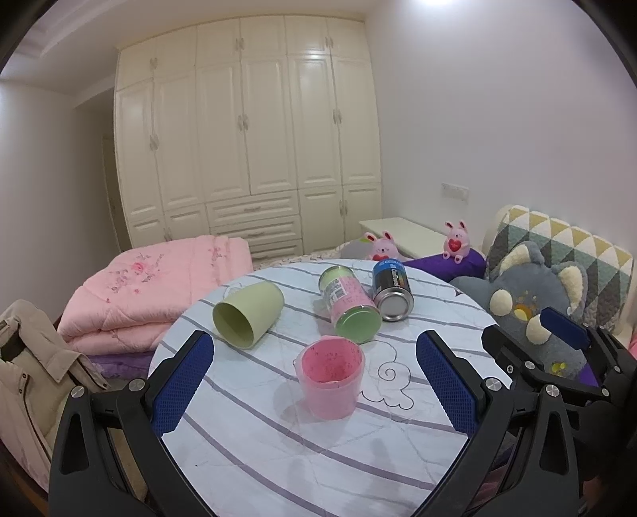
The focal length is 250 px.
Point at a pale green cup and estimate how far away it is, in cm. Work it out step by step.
Location: (237, 322)
Edge pixels: (231, 293), (267, 329)
Apparent span = √((267 − 231)² + (329 − 293)²) = 51 px
True span ≈ 7.1 cm
Distance from the camera = focal length × true span / apparent span = 250 × 7.1 / 51 = 34.8 cm
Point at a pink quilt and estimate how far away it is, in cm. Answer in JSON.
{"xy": [147, 286], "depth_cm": 85.8}
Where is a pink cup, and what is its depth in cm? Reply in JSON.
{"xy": [330, 368], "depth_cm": 25.4}
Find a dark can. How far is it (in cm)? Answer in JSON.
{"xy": [392, 297], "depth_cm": 34.5}
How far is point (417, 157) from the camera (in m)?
1.54
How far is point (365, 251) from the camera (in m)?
1.33
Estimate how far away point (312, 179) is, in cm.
200.3
